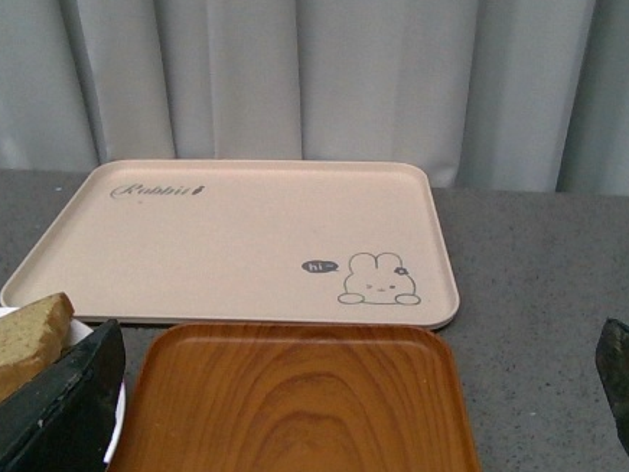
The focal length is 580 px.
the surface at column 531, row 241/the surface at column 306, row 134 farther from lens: The surface at column 306, row 134
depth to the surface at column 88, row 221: 57.8cm
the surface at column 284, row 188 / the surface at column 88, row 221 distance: 20.7cm
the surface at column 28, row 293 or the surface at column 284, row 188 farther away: The surface at column 284, row 188
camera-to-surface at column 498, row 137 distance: 62.5cm
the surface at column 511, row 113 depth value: 60.5cm
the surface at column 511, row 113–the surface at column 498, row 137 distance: 3.1cm
